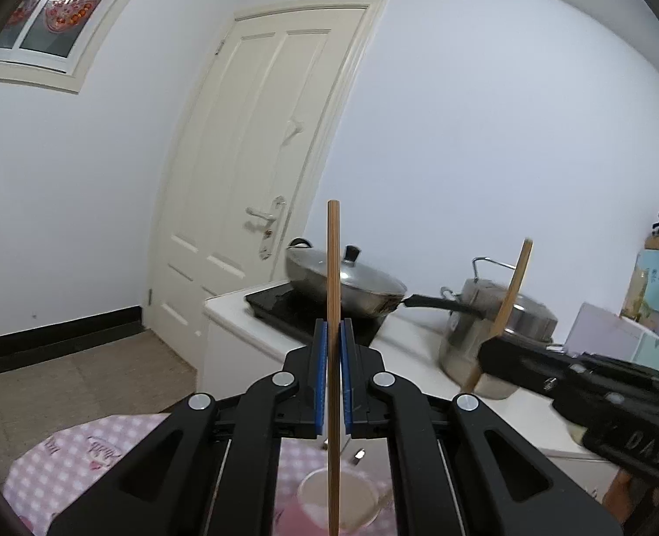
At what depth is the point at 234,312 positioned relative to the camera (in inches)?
22.49

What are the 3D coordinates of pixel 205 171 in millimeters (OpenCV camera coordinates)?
(-600, -463, 1148)

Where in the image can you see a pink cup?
[307,523]

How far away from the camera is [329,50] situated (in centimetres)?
87.2

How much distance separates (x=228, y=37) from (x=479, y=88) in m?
1.368

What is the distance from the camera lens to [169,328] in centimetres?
136.5

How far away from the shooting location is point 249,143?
104.4 cm

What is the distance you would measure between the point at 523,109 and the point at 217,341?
3.920 ft

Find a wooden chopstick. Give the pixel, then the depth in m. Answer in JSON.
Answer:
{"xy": [334, 269], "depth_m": 0.129}

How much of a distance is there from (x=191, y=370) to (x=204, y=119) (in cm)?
135.1

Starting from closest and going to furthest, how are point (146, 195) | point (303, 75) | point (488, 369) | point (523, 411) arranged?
point (488, 369) → point (523, 411) → point (303, 75) → point (146, 195)

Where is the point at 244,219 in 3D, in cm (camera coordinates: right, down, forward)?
(-35.6, -20.3, 108.2)

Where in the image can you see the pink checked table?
(69, 461)

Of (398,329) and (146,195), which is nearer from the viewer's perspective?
(398,329)

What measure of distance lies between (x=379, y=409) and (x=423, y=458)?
0.077 ft

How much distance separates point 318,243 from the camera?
97.5 centimetres

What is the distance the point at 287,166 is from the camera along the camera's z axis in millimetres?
985

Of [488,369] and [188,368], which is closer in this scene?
[488,369]

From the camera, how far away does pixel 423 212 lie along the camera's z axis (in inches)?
32.88

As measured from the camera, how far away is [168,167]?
4.061ft
